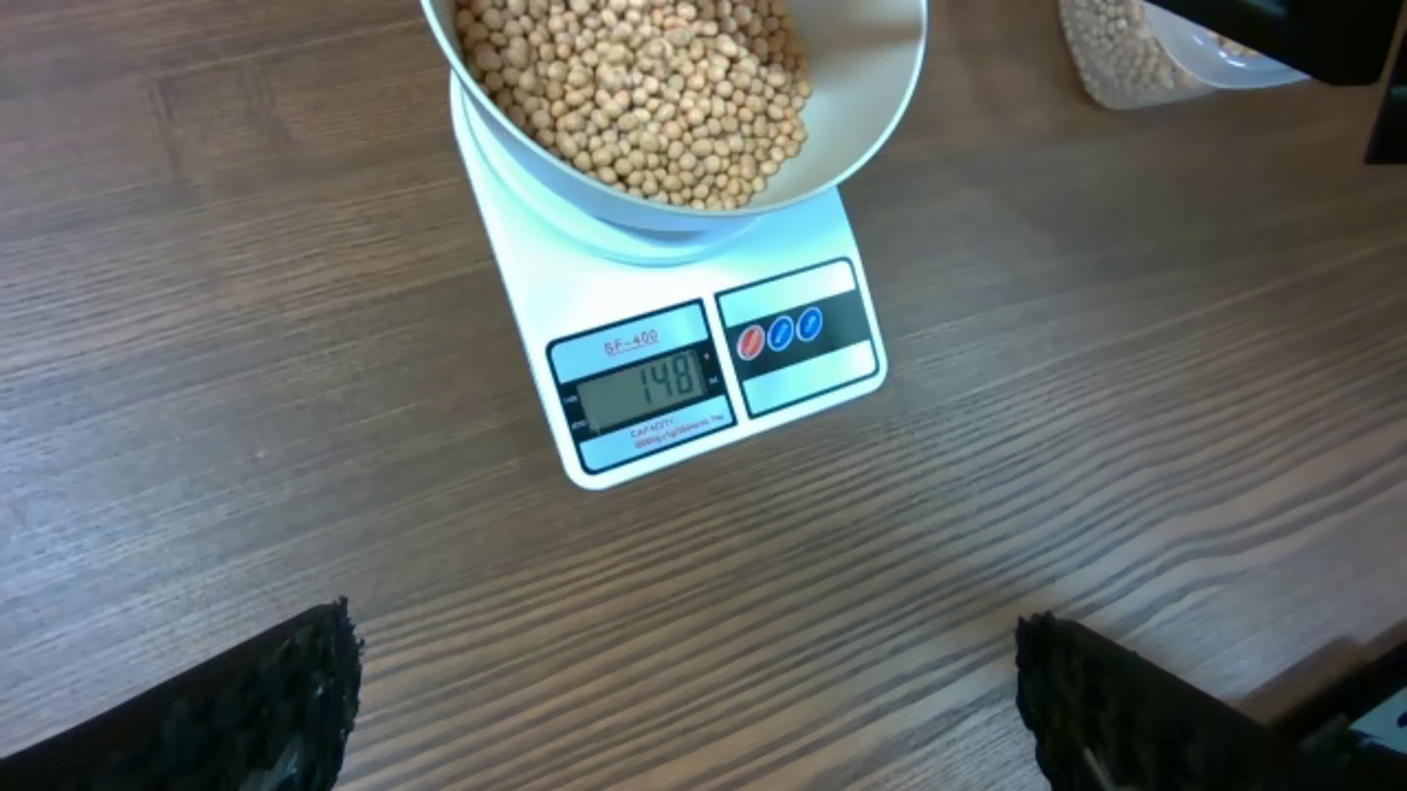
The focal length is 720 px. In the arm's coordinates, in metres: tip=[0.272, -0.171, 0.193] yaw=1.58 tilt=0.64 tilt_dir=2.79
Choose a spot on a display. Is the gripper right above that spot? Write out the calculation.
Display: pixel (651, 385)
Going straight down, the gripper lands at: (574, 544)
Gap right in the picture ≈ 0.028 m
Gap up in the picture ≈ 0.065 m
Picture right, in the arm's axes = (cos(yaw), sin(yaw)) = (cos(1.58), sin(1.58)) = (-0.009, 1.000)
Picture up, in the arm's axes = (-sin(yaw), cos(yaw)) = (-1.000, -0.009)
Move = gap right · picture right + gap up · picture up = 0.028 · (-0.009, 1.000) + 0.065 · (-1.000, -0.009) = (-0.065, 0.027) m
Target = tip + move = (0.272, -0.171) + (-0.065, 0.027) = (0.207, -0.144) m
Distance to move = √((-0.065)² + 0.027²) = 0.070 m
Lined up (within 0.02 m)? 0.070 ≥ 0.02, so no
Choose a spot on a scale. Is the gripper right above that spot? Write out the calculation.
Scale: pixel (700, 332)
Going straight down, the gripper lands at: (574, 544)
Gap right in the picture ≈ 0.047 m
Gap up in the picture ≈ 0.088 m
Picture right, in the arm's axes = (cos(yaw), sin(yaw)) = (cos(1.58), sin(1.58)) = (-0.009, 1.000)
Picture up, in the arm's axes = (-sin(yaw), cos(yaw)) = (-1.000, -0.009)
Move = gap right · picture right + gap up · picture up = 0.047 · (-0.009, 1.000) + 0.088 · (-1.000, -0.009) = (-0.088, 0.046) m
Target = tip + move = (0.272, -0.171) + (-0.088, 0.046) = (0.184, -0.125) m
Distance to move = √((-0.088)² + 0.046²) = 0.099 m
Lined up (within 0.02 m)? 0.099 ≥ 0.02, so no
